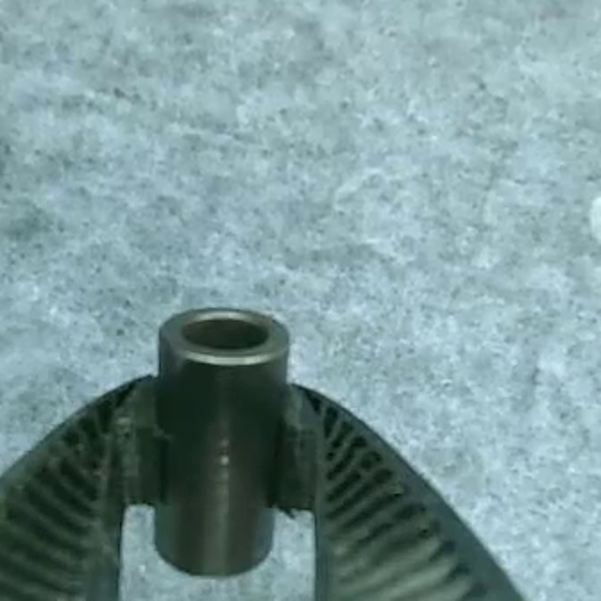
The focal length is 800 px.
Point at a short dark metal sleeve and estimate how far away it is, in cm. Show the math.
Pixel: (220, 383)
Edge pixels: (214, 575), (224, 311)
Span in pixels = √((224 − 214)² + (575 − 311)²) = 264 px
Physical span ≈ 3.8 cm
Depth = focal length × physical span / span in pixels = 800 × 3.8 / 264 = 11.5 cm
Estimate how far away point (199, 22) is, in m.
0.160
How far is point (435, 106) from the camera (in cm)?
16.0
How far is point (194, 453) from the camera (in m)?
0.112
